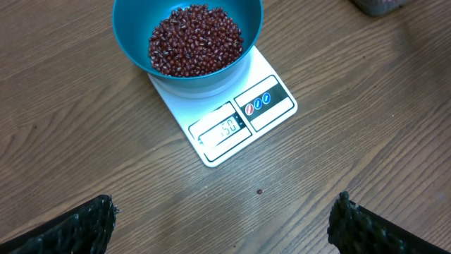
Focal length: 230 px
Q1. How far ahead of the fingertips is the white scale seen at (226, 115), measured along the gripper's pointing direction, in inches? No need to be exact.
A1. Looks like 8 inches.

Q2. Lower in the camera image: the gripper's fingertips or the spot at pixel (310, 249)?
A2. In the camera image, the spot at pixel (310, 249) appears lower than the gripper's fingertips.

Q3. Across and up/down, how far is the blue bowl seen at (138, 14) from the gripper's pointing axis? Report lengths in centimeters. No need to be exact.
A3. It's 11 centimeters to the left and 7 centimeters up in the gripper's frame.

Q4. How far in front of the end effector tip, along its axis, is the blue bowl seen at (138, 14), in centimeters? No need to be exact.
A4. 24 centimeters.

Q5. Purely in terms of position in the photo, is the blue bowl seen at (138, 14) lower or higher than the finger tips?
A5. In the photo, the blue bowl seen at (138, 14) appears higher than the finger tips.

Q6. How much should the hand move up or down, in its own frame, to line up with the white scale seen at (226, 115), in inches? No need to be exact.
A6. Move the gripper 2 inches down.

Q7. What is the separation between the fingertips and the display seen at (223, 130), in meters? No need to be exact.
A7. Looks like 0.21 meters.

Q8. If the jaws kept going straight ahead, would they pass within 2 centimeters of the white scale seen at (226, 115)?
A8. no

